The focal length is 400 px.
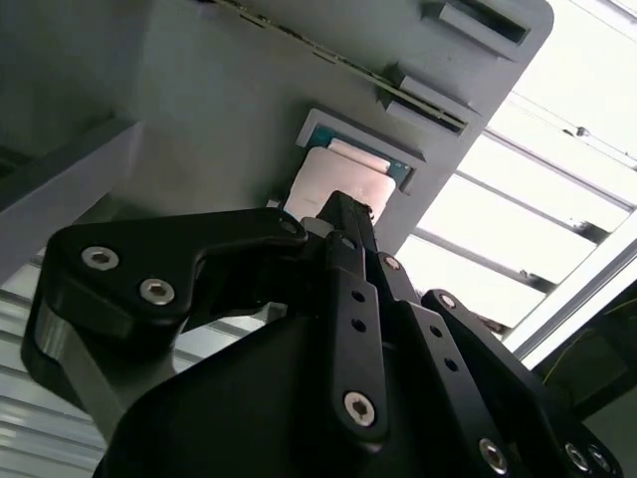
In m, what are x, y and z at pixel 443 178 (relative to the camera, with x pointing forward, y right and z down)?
(0.190, 0.061, -0.028)

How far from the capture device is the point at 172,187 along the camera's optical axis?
198mm

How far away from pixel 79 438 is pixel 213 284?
34.2cm

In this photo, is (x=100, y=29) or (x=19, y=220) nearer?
(x=19, y=220)

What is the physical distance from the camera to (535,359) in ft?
0.857

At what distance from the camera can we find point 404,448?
6.7cm

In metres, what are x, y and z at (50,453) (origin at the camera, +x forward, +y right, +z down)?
(0.353, -0.242, 0.196)

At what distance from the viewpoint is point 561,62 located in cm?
16.7

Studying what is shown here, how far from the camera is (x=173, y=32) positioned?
161 mm

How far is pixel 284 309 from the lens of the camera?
113 millimetres

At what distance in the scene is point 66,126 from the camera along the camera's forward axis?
18.4cm

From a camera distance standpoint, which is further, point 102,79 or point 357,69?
point 102,79

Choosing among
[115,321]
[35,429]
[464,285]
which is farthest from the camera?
[35,429]

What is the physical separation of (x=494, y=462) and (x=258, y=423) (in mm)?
38

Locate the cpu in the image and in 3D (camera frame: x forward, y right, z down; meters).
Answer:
[333,179], at (0.178, 0.008, -0.026)

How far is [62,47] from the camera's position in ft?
0.543

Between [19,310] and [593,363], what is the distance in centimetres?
168.9

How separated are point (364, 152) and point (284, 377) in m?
0.123
